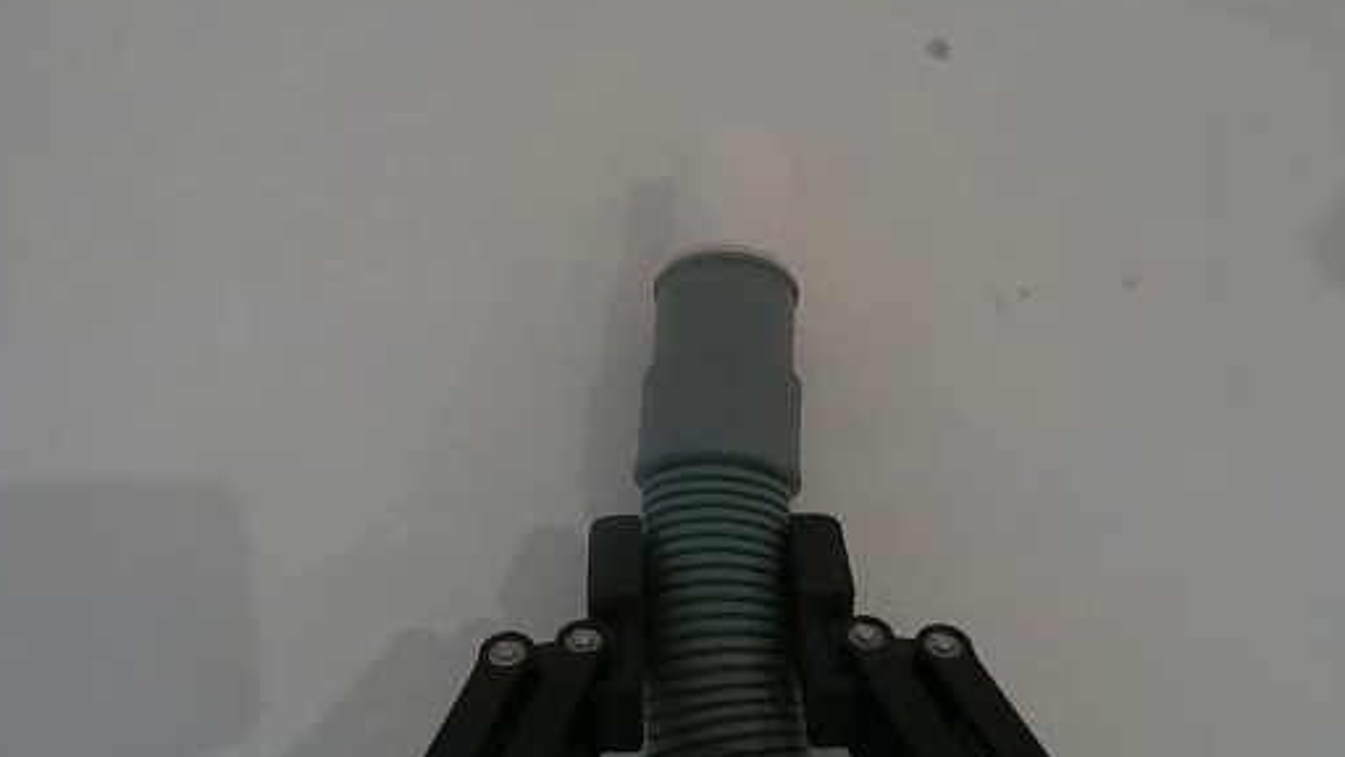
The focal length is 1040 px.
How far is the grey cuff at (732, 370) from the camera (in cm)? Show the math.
Real size ≈ 2.6 cm
Edges: (646, 366), (796, 373)
Size in the image = √((796 − 646)² + (373 − 366)²) = 150 px
Depth = focal length × real size ÷ size in the image = 1040 × 2.6 ÷ 150 = 18.0 cm
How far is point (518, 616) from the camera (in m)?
0.191
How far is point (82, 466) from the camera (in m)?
0.207
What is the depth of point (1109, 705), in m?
0.178
